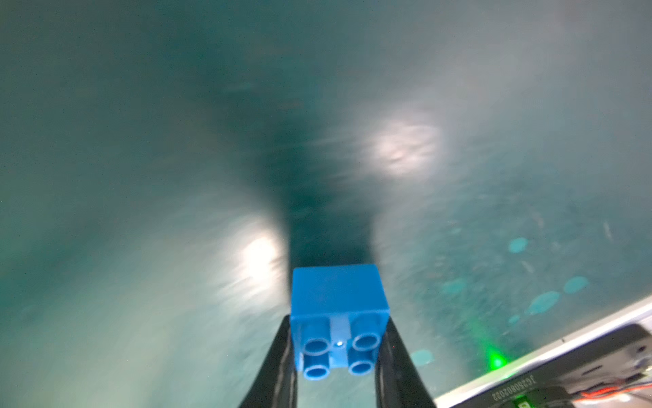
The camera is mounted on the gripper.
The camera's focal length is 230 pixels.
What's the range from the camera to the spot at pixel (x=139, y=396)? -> ~124 mm
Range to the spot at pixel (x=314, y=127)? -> ~64 mm
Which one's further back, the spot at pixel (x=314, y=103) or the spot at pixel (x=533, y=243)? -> The spot at pixel (x=533, y=243)
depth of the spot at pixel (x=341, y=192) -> ~76 mm
